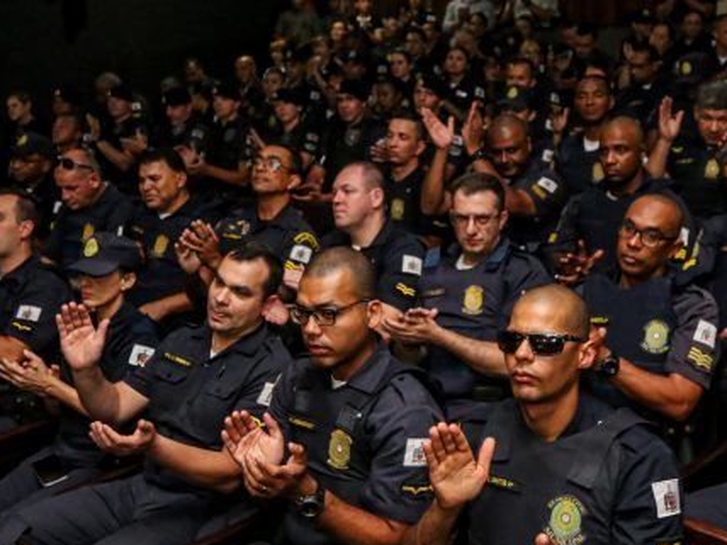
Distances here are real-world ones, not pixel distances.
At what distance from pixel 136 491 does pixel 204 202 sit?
86.7 inches

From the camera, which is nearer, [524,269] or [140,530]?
[140,530]

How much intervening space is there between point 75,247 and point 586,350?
131 inches

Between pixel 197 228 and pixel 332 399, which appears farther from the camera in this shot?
pixel 197 228

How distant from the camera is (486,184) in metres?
3.23

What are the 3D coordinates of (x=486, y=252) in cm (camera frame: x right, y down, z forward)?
(44, -7, 326)

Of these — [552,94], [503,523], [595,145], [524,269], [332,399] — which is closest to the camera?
[503,523]

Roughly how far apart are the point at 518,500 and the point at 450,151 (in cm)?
357

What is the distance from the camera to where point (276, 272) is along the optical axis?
2.86 metres

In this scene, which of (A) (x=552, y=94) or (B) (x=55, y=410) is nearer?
(B) (x=55, y=410)

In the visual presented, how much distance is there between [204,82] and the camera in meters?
8.31

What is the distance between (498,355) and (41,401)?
1.66 m

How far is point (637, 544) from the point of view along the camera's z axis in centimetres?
175

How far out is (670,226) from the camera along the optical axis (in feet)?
9.03

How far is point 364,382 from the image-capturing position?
2.26 m

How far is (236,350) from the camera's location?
9.16 feet

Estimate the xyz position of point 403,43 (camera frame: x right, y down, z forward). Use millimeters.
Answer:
(384, -2199, 8725)

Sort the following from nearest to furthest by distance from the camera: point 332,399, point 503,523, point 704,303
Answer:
point 503,523 → point 332,399 → point 704,303

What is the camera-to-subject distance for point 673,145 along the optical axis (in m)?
4.70

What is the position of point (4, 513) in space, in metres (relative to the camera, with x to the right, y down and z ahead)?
(-1.05, 0.70, 2.81)

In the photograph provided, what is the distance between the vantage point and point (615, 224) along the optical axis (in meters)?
3.64

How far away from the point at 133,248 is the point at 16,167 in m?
2.51

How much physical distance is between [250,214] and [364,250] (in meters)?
0.91
